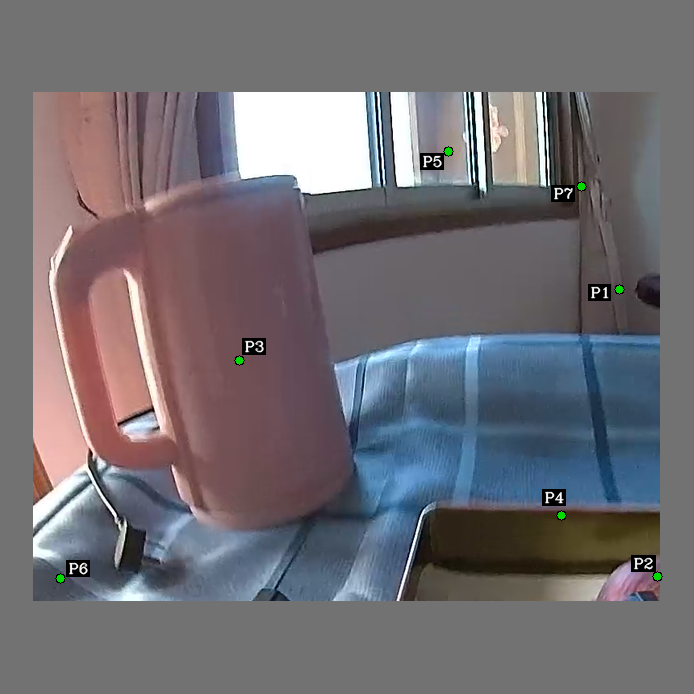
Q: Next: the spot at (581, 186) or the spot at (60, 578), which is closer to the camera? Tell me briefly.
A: Should be the spot at (60, 578).
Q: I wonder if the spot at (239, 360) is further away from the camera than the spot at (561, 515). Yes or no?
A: yes
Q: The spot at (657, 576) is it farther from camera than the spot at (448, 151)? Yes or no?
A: no
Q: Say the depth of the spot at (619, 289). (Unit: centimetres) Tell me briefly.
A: Its depth is about 224.1 cm.
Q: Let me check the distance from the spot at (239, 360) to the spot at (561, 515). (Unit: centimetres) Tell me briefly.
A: Roughly 21.0 cm in a straight line.
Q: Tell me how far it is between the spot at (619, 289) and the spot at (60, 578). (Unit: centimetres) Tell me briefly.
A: Approximately 255.3 cm.
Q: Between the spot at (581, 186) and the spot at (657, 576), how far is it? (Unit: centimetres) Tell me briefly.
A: I get 246.4 cm.
